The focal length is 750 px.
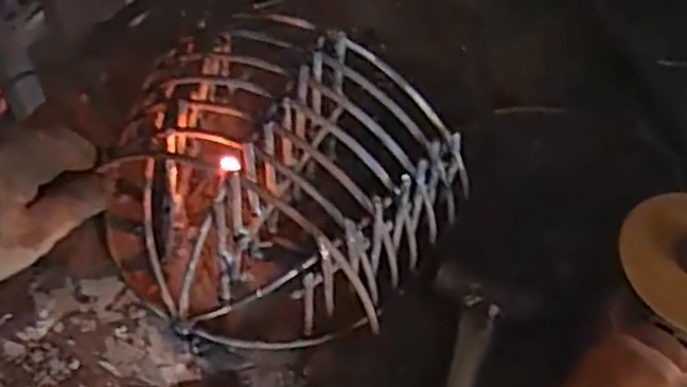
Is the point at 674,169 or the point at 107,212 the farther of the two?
the point at 674,169

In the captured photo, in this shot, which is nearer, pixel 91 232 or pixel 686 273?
pixel 686 273

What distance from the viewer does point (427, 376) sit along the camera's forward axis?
45.8cm

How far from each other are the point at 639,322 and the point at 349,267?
0.171 m

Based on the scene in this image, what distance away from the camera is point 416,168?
1.465ft

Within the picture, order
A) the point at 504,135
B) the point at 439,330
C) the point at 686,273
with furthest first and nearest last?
the point at 504,135 → the point at 439,330 → the point at 686,273

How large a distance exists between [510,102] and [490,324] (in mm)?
212

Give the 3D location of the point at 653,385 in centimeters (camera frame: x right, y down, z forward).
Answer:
(17.0, 10.5, 40.4)

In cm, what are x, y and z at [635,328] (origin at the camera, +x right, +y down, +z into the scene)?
(16.8, 7.8, 42.6)

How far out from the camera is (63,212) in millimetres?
464

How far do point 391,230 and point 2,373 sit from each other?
0.804 feet

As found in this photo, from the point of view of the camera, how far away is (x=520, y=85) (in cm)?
61.1

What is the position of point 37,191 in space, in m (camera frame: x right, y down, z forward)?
(-0.186, -0.001, 0.458)

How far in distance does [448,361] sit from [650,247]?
13.8 cm

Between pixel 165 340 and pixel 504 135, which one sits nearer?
pixel 165 340

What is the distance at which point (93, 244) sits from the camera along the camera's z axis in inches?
19.32

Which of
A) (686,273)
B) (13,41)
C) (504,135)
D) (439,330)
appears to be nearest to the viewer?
(686,273)

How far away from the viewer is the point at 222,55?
0.479 m

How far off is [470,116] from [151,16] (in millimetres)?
286

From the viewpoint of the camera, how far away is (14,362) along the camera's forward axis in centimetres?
44.3

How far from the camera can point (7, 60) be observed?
132.7 centimetres

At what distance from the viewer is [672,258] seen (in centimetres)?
42.9

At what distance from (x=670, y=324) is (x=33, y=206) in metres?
0.379
